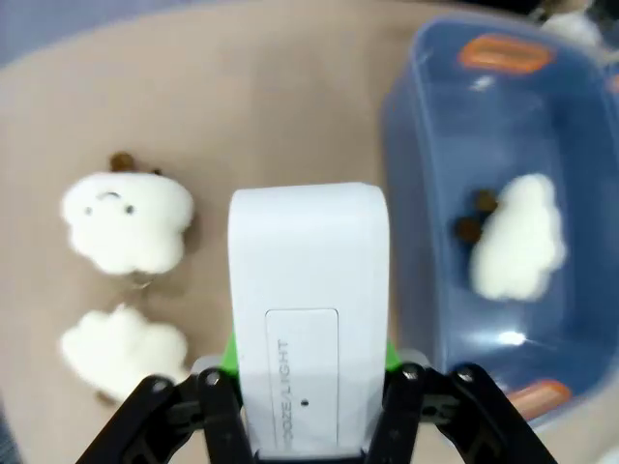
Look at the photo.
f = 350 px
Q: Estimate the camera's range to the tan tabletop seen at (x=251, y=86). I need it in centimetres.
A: About 26.1 centimetres.
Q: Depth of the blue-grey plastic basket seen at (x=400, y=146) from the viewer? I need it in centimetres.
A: About 21.9 centimetres.
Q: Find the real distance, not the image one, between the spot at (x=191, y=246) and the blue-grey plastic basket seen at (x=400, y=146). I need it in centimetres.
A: About 16.7 centimetres.
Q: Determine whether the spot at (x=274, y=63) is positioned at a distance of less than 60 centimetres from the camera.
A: Yep.
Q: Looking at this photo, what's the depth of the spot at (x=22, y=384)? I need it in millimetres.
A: About 236 millimetres.
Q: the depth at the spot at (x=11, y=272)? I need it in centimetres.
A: About 23.7 centimetres.
